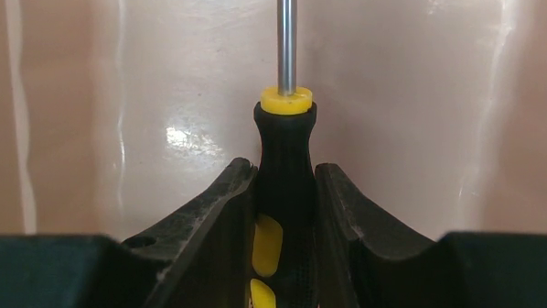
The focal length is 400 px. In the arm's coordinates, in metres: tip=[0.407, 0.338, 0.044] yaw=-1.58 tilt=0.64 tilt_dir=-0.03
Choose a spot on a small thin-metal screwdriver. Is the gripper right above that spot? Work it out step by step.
Small thin-metal screwdriver: at (284, 142)
Going straight down, the gripper lands at: (286, 170)
Offset right in the picture ~ -0.001 m
Offset up in the picture ~ 0.018 m
Picture right, in the arm's axes = (cos(yaw), sin(yaw)) = (cos(-1.58), sin(-1.58)) = (-0.009, -1.000)
Picture up, in the arm's axes = (-sin(yaw), cos(yaw)) = (1.000, -0.009)
Move = offset right * picture right + offset up * picture up = -0.001 * (-0.009, -1.000) + 0.018 * (1.000, -0.009) = (0.018, 0.001) m
New position = tip + move = (0.407, 0.338) + (0.018, 0.001) = (0.425, 0.339) m
Distance to move = sqrt(0.018**2 + 0.001**2) = 0.018 m
Lined up (within 0.02 m)? 0.018 < 0.02, so yes
